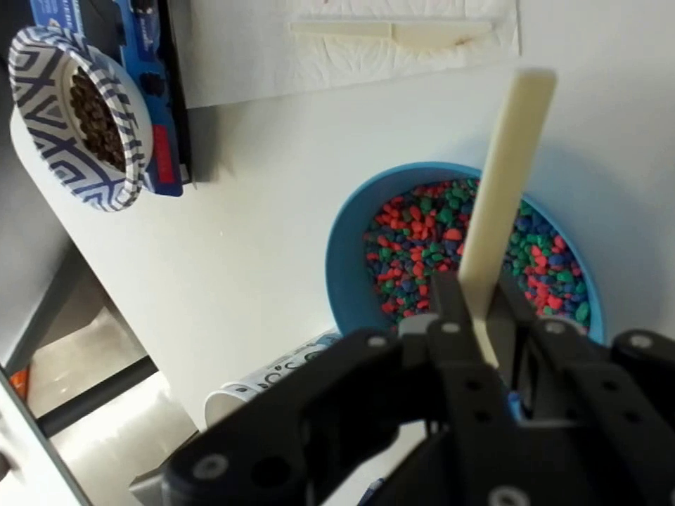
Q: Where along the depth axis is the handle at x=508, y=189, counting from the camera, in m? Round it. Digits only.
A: 0.14
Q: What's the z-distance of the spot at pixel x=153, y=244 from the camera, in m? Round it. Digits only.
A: 0.59
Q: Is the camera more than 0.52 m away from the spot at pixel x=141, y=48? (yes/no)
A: No.
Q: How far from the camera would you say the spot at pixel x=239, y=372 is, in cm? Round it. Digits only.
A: 58
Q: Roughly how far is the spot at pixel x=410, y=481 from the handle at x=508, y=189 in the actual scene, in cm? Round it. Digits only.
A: 9
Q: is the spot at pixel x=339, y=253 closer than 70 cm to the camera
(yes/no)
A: Yes.
